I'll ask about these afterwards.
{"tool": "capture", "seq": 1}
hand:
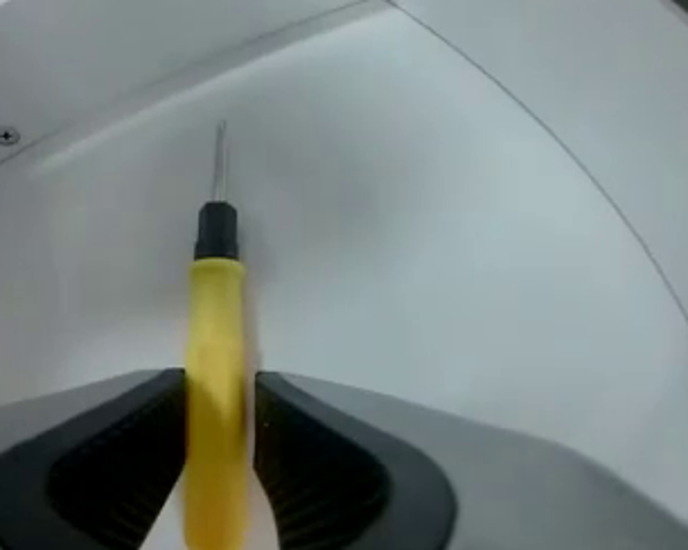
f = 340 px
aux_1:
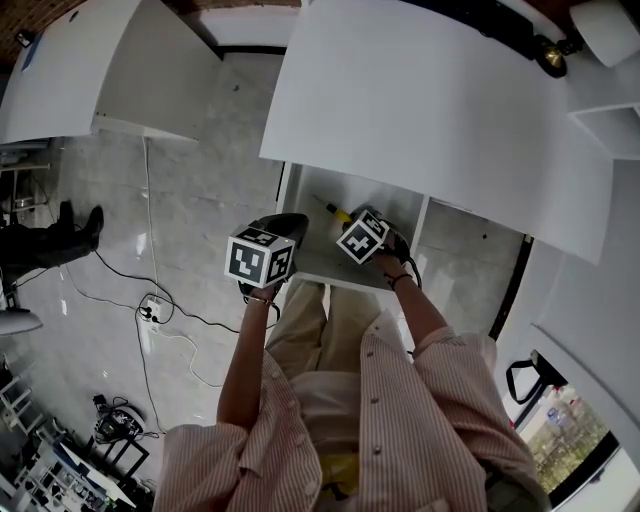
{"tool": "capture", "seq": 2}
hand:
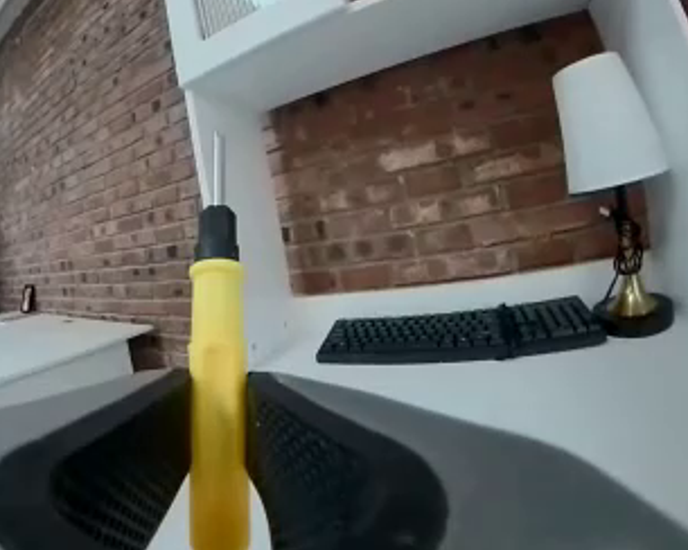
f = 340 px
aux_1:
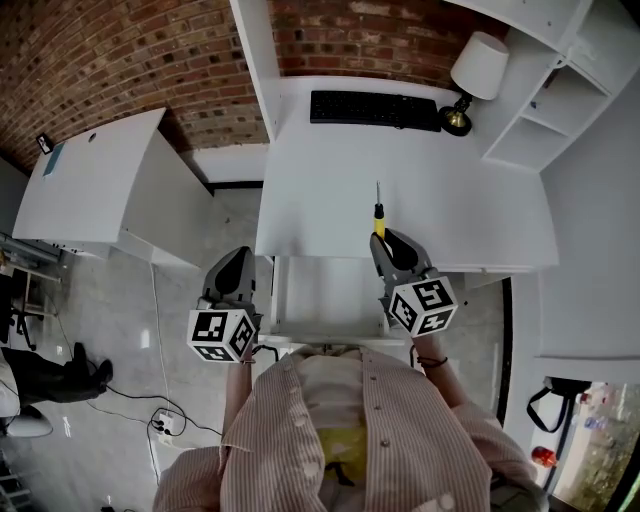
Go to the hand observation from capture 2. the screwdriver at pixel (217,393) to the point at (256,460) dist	2.6 cm
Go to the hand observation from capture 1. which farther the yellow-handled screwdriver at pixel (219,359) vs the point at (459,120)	The point at (459,120)
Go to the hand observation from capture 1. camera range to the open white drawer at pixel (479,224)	14.3 cm
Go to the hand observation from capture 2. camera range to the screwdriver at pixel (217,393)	10.5 cm
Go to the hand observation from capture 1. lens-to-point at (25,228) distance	11.3 cm
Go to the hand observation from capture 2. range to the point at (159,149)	87.1 cm
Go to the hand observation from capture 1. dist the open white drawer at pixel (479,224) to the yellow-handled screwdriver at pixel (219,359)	11.2 cm
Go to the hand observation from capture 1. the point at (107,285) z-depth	11.5 cm
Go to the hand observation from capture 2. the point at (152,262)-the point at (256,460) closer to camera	The point at (256,460)
